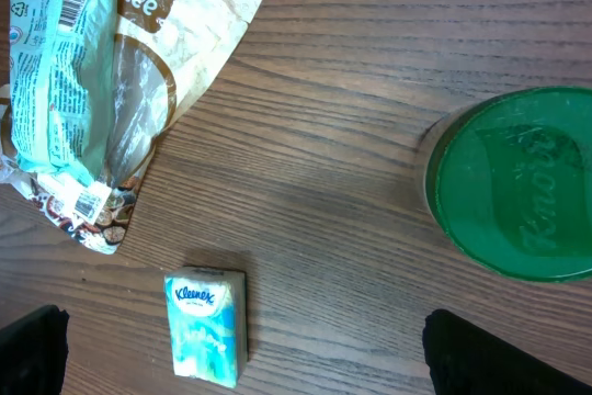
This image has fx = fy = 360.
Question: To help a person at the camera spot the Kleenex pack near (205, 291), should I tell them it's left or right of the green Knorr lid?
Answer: left

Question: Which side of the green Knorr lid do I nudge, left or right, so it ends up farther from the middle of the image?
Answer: left

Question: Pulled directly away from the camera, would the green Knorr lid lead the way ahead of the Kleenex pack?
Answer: no

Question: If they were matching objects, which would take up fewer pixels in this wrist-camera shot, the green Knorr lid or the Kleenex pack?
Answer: the Kleenex pack

